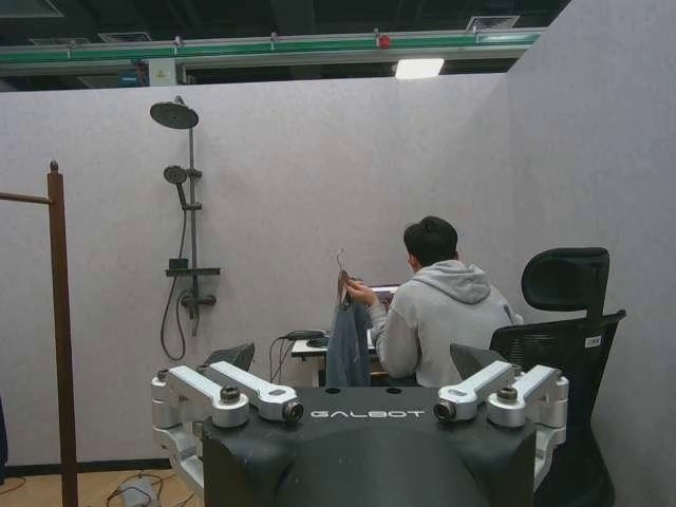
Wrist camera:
The z-distance from the camera to the spot at [263, 45] is 3.50 m.
Judging by eye, the spot at [369, 134] is 2.04 m from the camera.
Taking depth into account, the spot at [504, 196] and the spot at [369, 134] are 0.83 m apart.
In the comparison between the spot at [504, 196] and the spot at [66, 408], the closer to the camera is the spot at [66, 408].
